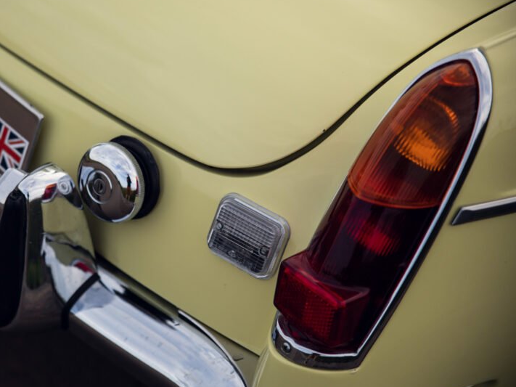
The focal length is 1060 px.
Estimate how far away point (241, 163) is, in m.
0.755
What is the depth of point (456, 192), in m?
0.689
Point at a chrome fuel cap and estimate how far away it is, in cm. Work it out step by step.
Position in the image: (117, 180)
Edges: (110, 141), (125, 221)
Apparent span = √((125 - 110)² + (221 - 141)²) = 81 px
Actual span ≈ 6.0 cm
Depth = focal length · actual span / apparent span = 1060 · 6.0 / 81 = 78.5 cm
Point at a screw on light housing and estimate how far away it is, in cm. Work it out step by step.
Position in the image: (248, 235)
Edges: (218, 207), (276, 263)
Apparent span = √((276 - 218)² + (263 - 207)²) = 81 px
Actual span ≈ 5.8 cm
Depth = focal length · actual span / apparent span = 1060 · 5.8 / 81 = 75.9 cm
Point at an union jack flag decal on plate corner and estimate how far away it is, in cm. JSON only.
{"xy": [1, 142], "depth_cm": 84.5}
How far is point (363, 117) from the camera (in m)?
0.724
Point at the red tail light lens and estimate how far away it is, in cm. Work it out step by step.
Position in the image: (379, 215)
Edges: (305, 341), (468, 62)
Apparent span = √((468 - 305)² + (341 - 62)²) = 323 px
Actual span ≈ 21.4 cm
Depth = focal length · actual span / apparent span = 1060 · 21.4 / 323 = 70.2 cm
